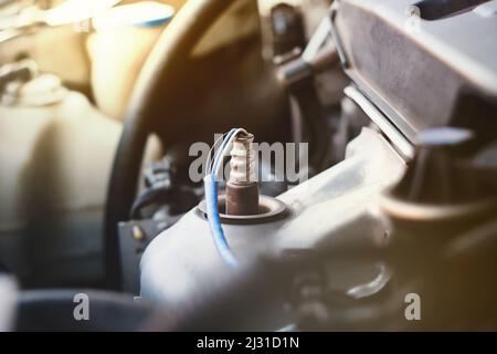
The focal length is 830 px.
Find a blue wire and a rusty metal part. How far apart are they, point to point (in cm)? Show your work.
Blue wire: pixel (214, 207), depth: about 66.0 cm
Rusty metal part: pixel (261, 217), depth: about 66.3 cm
Difference across the image: about 3.8 cm
Depth difference = 66.3 - 66.0 = 0.3 cm
Distance = sqrt(difference across the image^2 + depth difference^2) = sqrt(3.8^2 + 0.3^2) = 3.8 cm
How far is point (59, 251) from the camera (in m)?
0.892
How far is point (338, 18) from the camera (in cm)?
78.4
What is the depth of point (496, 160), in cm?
58.0
